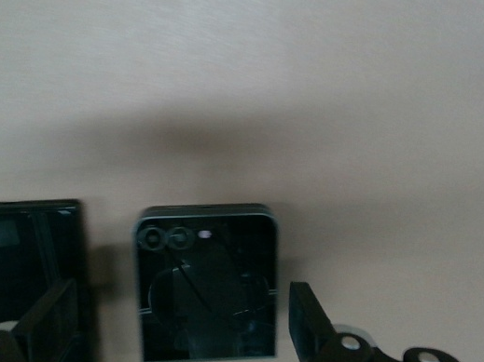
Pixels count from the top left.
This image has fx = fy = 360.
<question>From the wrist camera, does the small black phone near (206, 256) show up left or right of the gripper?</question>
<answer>right</answer>
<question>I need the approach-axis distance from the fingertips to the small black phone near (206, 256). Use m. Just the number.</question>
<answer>0.009</answer>
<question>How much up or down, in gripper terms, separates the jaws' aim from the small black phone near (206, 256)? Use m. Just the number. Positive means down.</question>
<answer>-0.012</answer>
